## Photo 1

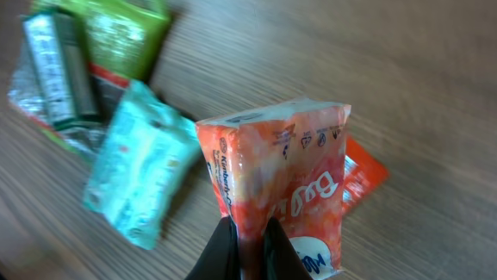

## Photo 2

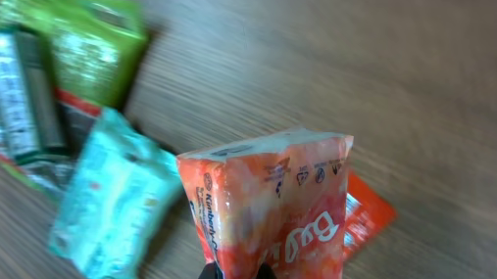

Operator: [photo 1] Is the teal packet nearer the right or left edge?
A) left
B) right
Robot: A
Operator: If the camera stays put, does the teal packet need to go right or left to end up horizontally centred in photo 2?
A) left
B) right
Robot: B
